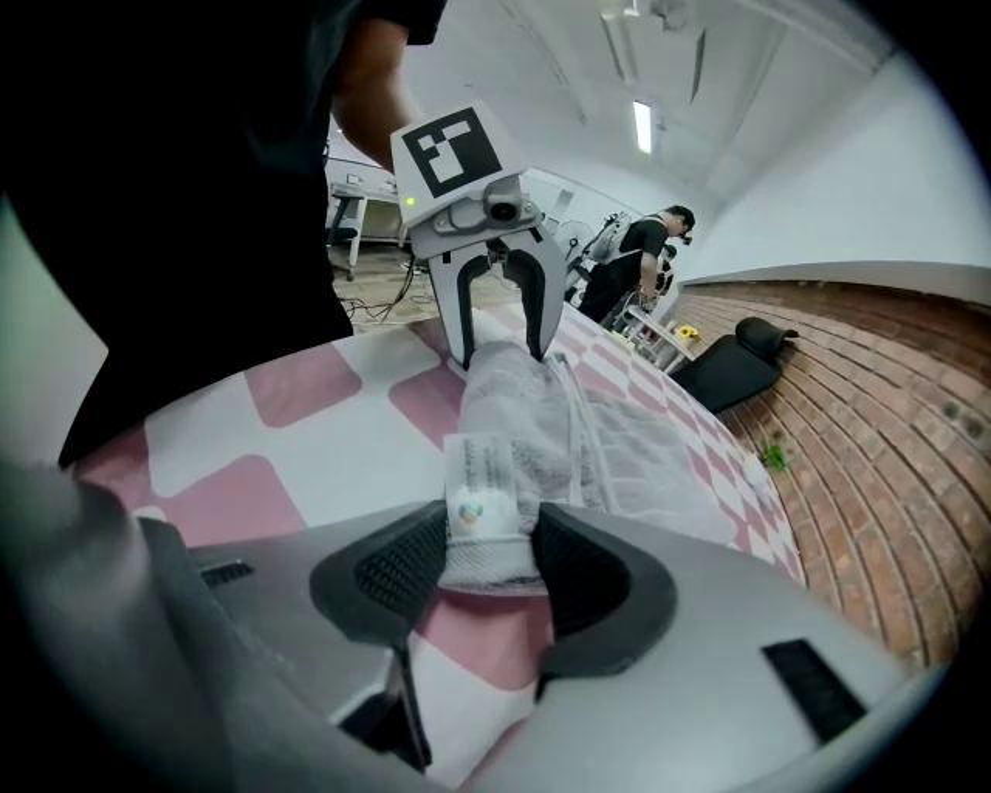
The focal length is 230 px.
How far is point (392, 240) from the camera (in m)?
2.715
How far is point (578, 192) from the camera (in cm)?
340.8
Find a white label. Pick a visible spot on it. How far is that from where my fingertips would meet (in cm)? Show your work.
Where the fingertips would meet: pixel (482, 500), depth ≈ 10.7 cm
White label: pixel (483, 510), depth ≈ 10.4 cm
Ahead = object depth - fingertip depth = 10.4 - 10.7 = -0.3 cm
Right of the fingertips ≈ 0.1 cm
Down from the fingertips ≈ 0.4 cm
Straight-line distance = √(ahead² + right² + down²) = √((-0.3)² + 0.1² + 0.4²) = 0.5 cm
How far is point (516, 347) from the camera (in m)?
0.184
